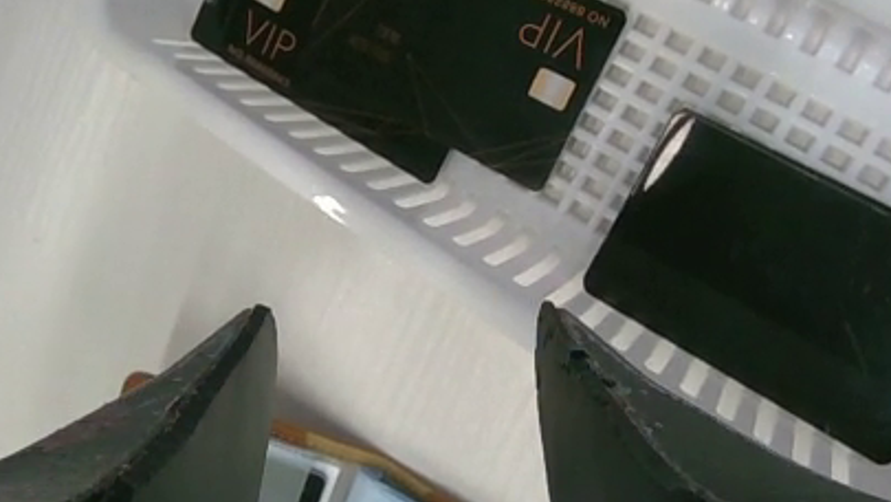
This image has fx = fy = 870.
If you covered the right half of this photo with your hand, would most of the white slotted basket at (854,75) still be visible?
A: yes
B: no
B: no
If someone blew on the white slotted basket at (854,75) from the side facing away from the middle of the photo, which way would it drift in the image, left or right?
A: right
B: left
B: left
